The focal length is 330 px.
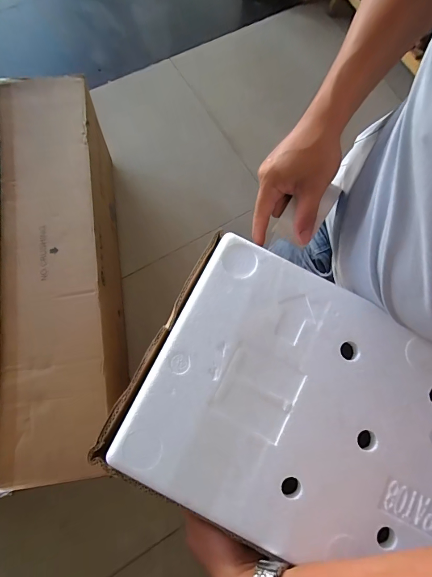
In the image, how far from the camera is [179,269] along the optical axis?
3.054 ft

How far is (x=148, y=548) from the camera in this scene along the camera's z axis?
695 millimetres

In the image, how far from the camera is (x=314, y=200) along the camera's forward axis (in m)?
0.375

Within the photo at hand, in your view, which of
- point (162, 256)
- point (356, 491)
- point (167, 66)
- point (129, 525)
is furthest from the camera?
point (167, 66)

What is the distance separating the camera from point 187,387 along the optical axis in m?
0.338

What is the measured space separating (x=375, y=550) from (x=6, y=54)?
155.2 cm

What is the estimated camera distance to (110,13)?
1.187 meters

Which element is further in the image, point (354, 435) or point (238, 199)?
point (238, 199)

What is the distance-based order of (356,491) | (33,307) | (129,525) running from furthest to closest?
(129,525) → (33,307) → (356,491)

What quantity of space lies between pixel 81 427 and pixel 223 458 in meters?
0.313

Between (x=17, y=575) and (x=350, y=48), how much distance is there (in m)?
1.058

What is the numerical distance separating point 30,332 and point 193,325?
38.3 cm

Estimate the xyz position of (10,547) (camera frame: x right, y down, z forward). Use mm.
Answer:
(-447, 565, 657)

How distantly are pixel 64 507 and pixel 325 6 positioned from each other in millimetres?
1757

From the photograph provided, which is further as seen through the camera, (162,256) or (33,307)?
(162,256)

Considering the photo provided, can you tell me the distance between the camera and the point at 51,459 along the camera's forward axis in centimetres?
50.4

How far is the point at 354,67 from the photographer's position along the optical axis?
1.137 feet

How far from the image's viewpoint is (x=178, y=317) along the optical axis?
37.1 centimetres

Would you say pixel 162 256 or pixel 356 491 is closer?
pixel 356 491

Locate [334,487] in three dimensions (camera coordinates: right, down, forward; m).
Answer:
(0.121, 0.207, 0.329)

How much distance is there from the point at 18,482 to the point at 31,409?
11.1 centimetres

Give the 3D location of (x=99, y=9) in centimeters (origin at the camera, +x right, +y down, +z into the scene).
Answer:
(-39.2, -91.5, 116.3)

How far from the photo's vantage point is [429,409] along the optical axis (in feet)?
1.181
